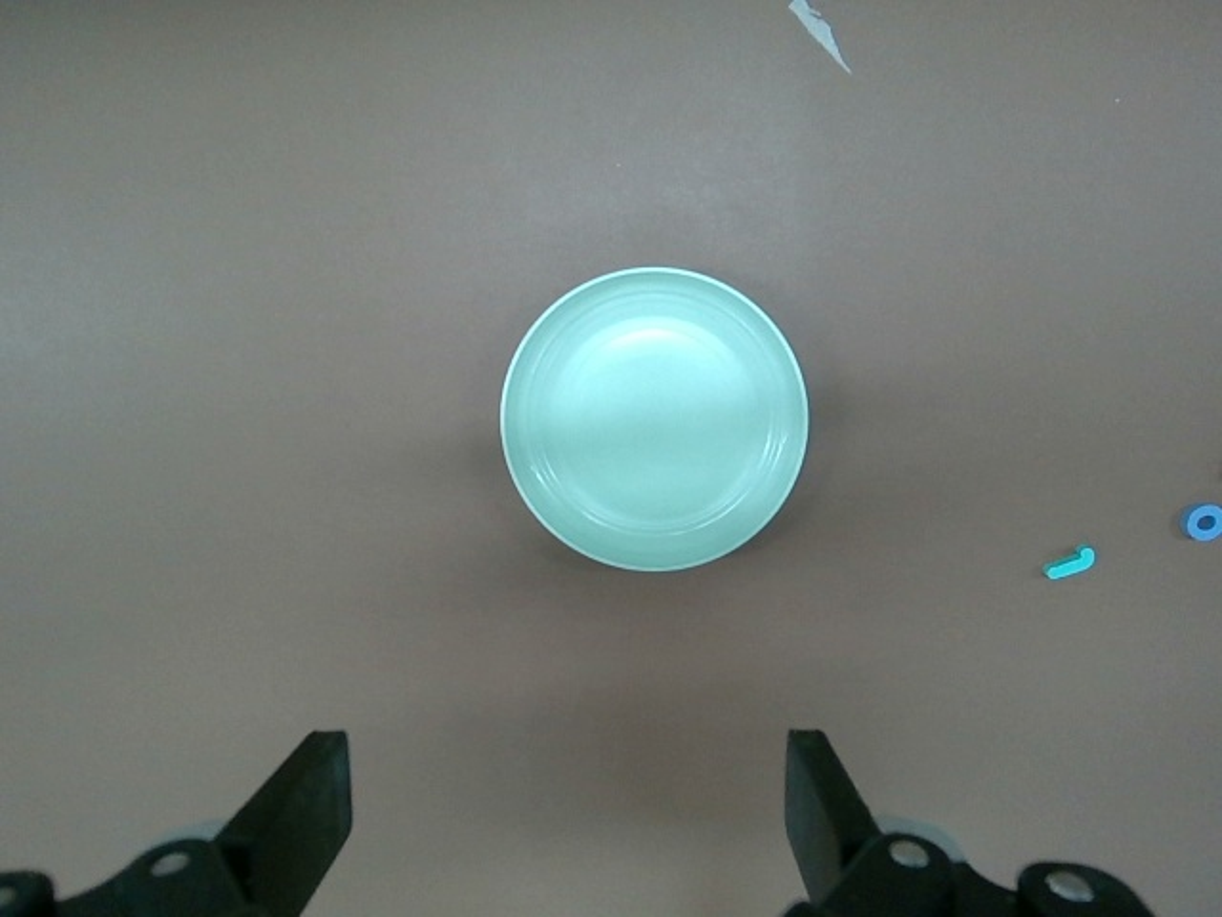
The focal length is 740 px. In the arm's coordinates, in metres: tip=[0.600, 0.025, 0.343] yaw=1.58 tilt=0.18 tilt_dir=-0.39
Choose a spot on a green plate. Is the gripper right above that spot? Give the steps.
Green plate: at (655, 396)
Spot straight below the gripper: (635, 432)
Gap right in the image ≈ 0.013 m
Gap up in the image ≈ 0.024 m
Image right, in the arm's axes = (cos(yaw), sin(yaw)) = (cos(1.58), sin(1.58)) = (-0.009, 1.000)
Image up, in the arm's axes = (-sin(yaw), cos(yaw)) = (-1.000, -0.009)
Move = gap right × image right + gap up × image up = 0.013 × (-0.009, 1.000) + 0.024 × (-1.000, -0.009) = (-0.024, 0.013) m
New position = tip + move = (0.600, 0.025) + (-0.024, 0.013) = (0.576, 0.038) m
Length of the move = √((-0.024)² + 0.013²) = 0.027 m
Lined up (within 0.02 m)? 0.027 ≥ 0.02, so no
